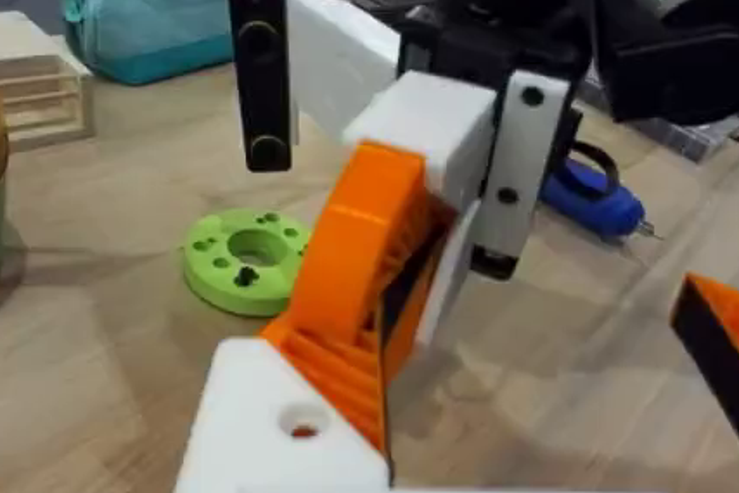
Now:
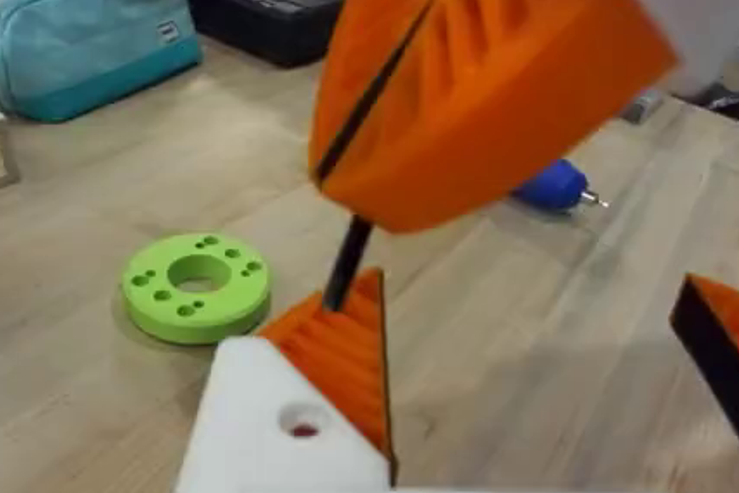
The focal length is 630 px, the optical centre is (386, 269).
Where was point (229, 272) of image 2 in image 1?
[286, 250]
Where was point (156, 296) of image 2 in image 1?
[215, 263]
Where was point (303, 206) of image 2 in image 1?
hidden
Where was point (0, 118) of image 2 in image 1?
[87, 73]
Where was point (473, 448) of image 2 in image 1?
[505, 456]
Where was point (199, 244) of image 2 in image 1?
[260, 220]
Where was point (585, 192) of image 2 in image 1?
[642, 222]
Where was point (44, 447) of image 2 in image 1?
[95, 390]
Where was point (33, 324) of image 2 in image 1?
[96, 273]
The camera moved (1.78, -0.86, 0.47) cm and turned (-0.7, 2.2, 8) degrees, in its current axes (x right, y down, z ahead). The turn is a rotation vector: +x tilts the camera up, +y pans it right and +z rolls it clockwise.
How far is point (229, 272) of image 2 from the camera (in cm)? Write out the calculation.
In image 1: (286, 250)
Lens distortion: small
Corrected for the turn = (286, 250) rotated by (0.7, -2.2, -8) degrees = (259, 258)
Parallax in x = 259 - 229 = 30 px
Pixels from centre = 259 - 386 = -127 px
Depth = (focal length * move right - pixels from centre * move ahead) / parallax = (630 * 1.78 - (-127) * 0.47) / 30 = (1121.4 - (-59.69)) / 30 = 1181.09 / 30 = 39.4 cm
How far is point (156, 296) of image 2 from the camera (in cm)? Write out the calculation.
In image 1: (215, 263)
Lens distortion: small
Corrected for the turn = (215, 263) rotated by (0.7, -2.2, -8) degrees = (189, 281)
Parallax in x = 189 - 156 = 33 px
Pixels from centre = 189 - 386 = -197 px
Depth = (focal length * move right - pixels from centre * move ahead) / parallax = (630 * 1.78 - (-197) * 0.47) / 33 = (1121.4 - (-92.59)) / 33 = 1213.99 / 33 = 36.8 cm
